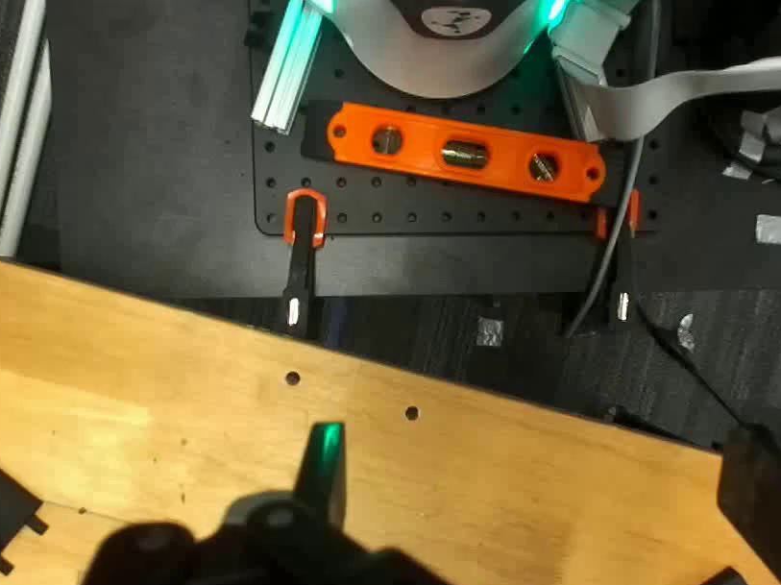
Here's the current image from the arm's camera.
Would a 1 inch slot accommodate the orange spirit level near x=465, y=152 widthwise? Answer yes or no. No.
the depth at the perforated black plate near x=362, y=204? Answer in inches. 20.5
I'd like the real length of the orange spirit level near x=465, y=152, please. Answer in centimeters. 22.9
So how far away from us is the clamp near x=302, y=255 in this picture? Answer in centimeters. 50.1
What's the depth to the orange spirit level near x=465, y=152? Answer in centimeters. 50.0
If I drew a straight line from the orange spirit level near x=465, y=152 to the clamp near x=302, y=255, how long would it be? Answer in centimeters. 13.7
